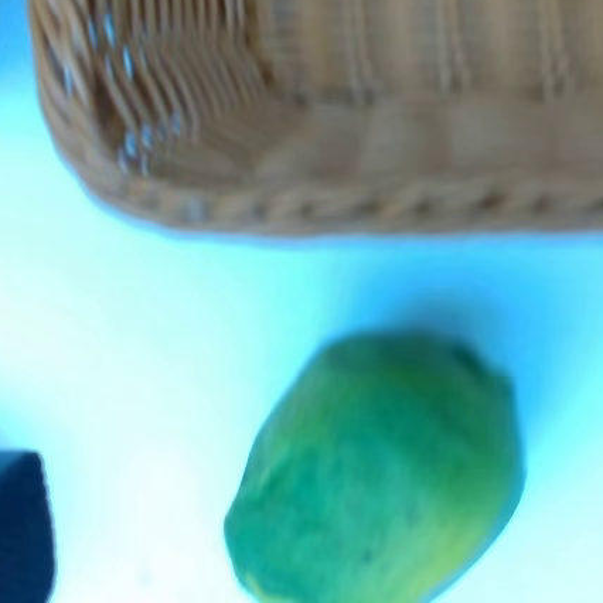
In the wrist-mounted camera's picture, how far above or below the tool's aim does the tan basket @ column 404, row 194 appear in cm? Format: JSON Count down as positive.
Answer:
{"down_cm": -1.9}
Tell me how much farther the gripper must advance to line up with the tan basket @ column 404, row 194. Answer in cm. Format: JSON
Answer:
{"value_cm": 7.0}
